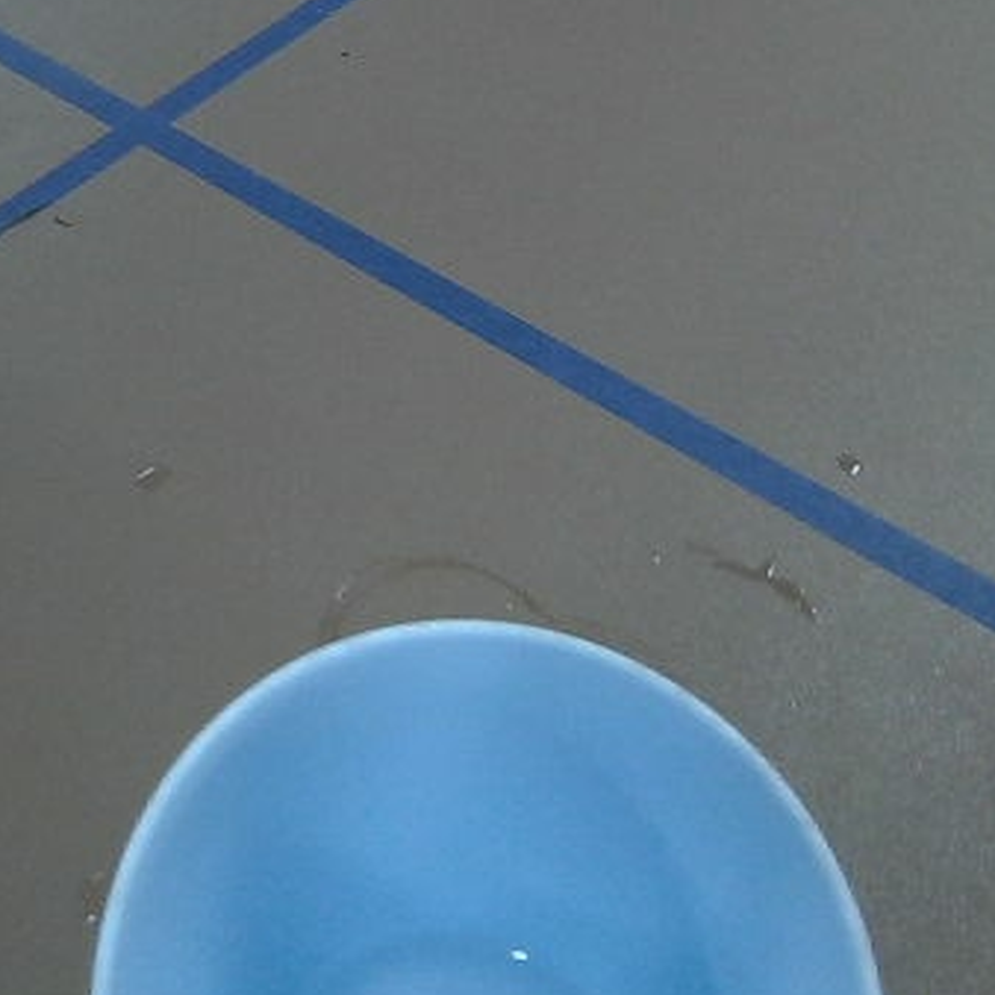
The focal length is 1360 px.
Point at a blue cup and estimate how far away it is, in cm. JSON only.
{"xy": [466, 849], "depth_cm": 18.3}
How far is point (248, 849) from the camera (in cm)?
16.7
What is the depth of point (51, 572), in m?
0.262
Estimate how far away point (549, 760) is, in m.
0.167
